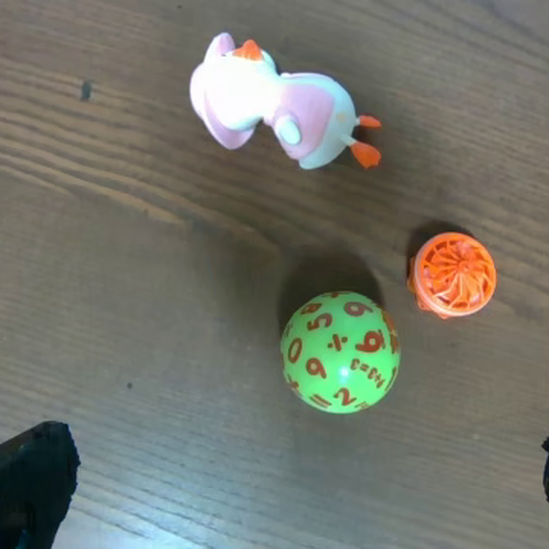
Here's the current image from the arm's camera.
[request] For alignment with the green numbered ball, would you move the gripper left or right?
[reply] Right.
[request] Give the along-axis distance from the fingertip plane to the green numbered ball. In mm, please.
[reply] 133 millimeters.
